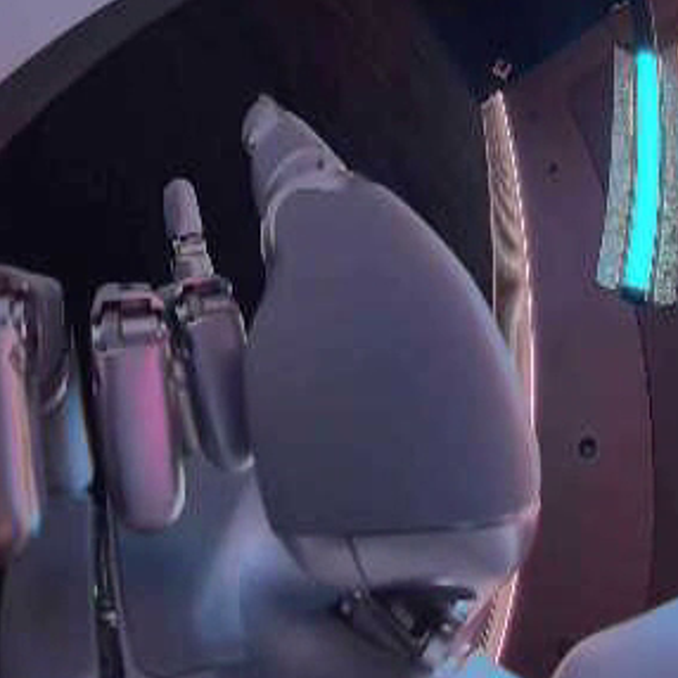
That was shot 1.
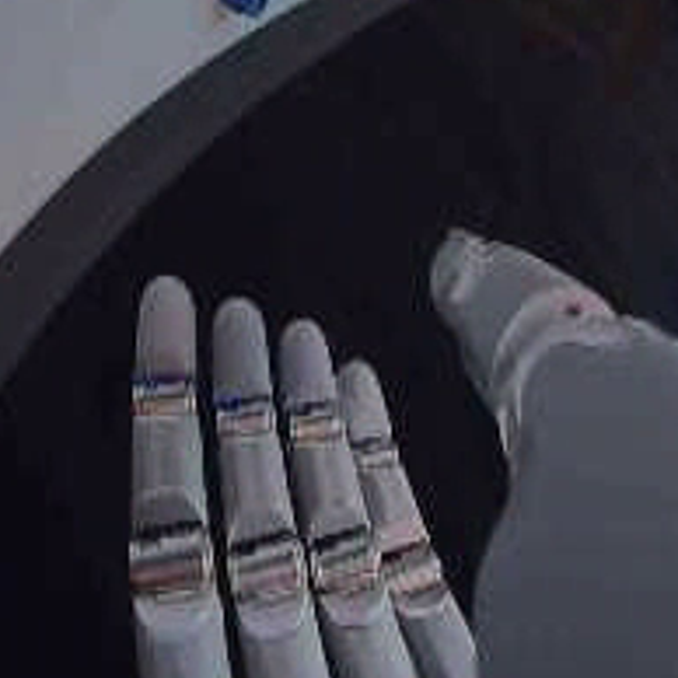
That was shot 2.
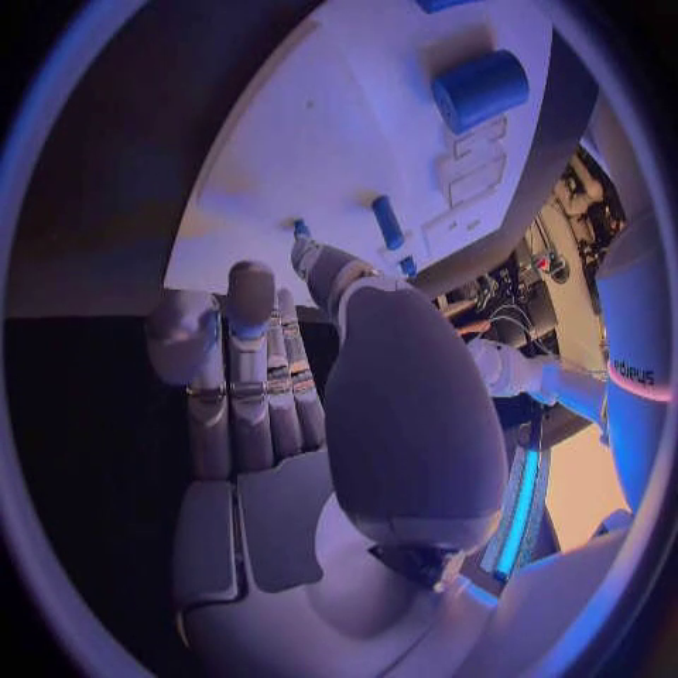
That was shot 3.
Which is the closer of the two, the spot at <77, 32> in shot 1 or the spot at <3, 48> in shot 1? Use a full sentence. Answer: Comparing the spot at <77, 32> in shot 1 and the spot at <3, 48> in shot 1, the smaller distance from the camera belongs to the spot at <3, 48> in shot 1.
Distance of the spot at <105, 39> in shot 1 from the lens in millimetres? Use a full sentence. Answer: The camera sees the spot at <105, 39> in shot 1 at a depth of 203 millimeters.
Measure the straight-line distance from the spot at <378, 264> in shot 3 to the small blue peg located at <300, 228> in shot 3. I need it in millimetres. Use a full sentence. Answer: The segment joining the spot at <378, 264> in shot 3 and the small blue peg located at <300, 228> in shot 3 has a length of 169 millimeters.
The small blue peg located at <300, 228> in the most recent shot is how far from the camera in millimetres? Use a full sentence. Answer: Relative to the camera, the small blue peg located at <300, 228> in the most recent shot sits at a depth of 151 millimeters.
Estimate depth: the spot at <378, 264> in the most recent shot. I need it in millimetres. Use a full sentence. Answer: In camera coordinates, the spot at <378, 264> in the most recent shot has a depth of 287 millimeters.
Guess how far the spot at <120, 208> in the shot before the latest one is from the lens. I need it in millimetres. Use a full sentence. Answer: Looking through the camera, the spot at <120, 208> in the shot before the latest one is about 304 millimeters away.
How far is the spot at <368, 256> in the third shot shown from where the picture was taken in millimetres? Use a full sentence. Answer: The distance from the camera to the spot at <368, 256> in the third shot shown is 256 millimeters.
